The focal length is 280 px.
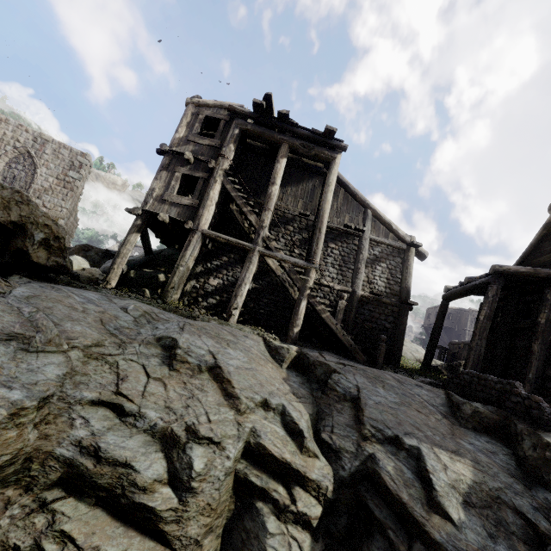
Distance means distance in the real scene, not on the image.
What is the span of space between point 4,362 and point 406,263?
1415 centimetres

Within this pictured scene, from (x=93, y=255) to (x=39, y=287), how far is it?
14.0 metres

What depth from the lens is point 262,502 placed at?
17.2 ft

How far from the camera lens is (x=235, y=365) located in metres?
6.48

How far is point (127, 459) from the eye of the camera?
4.27 m

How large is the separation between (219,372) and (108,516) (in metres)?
2.75

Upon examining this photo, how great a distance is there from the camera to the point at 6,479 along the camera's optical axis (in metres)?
3.69

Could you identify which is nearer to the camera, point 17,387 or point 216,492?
point 17,387

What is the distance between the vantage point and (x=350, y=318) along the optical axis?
12.6m

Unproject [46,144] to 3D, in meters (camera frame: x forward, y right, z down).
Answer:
(17.86, -14.87, -8.51)

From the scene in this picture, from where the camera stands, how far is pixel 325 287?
42.4 ft

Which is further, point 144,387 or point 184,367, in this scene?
point 184,367

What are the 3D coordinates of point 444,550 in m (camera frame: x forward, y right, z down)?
(4.55, 2.80, 4.55)

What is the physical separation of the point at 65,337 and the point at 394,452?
7.00m

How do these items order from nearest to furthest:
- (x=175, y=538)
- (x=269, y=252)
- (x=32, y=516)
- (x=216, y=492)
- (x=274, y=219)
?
(x=32, y=516) → (x=175, y=538) → (x=216, y=492) → (x=269, y=252) → (x=274, y=219)

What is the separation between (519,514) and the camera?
5105 mm

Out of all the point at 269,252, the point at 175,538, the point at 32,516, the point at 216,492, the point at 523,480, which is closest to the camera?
the point at 32,516

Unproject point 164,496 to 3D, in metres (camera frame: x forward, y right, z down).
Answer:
(4.32, -1.75, 3.46)

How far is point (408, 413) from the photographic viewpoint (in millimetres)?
6828

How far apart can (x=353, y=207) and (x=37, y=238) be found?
12378mm

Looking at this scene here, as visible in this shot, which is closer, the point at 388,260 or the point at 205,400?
the point at 205,400

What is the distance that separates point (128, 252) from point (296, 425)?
848 cm

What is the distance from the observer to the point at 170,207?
10.8 metres
